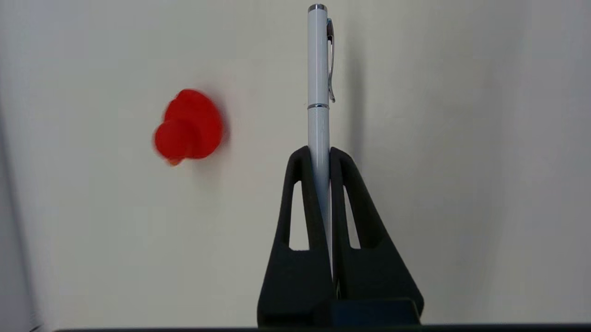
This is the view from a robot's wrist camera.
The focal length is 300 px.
pixel (355, 84) range from camera (m):
0.191
the pen at (318, 92) depth (from camera) (m):
0.117
camera range to the duck at (189, 125) (m):
0.201
